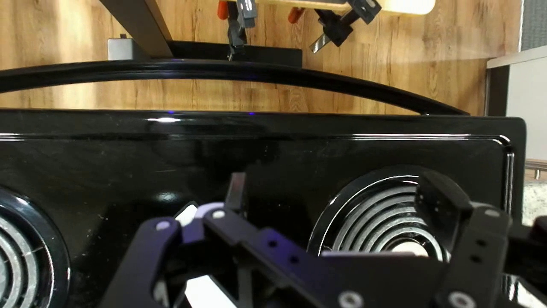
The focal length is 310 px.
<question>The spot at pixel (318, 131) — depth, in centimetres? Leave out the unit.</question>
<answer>33.9</answer>
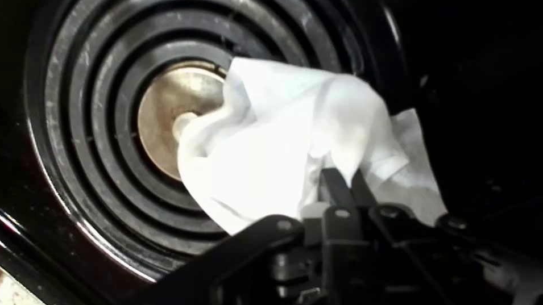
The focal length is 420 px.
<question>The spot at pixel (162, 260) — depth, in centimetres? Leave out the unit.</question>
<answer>20.9</answer>
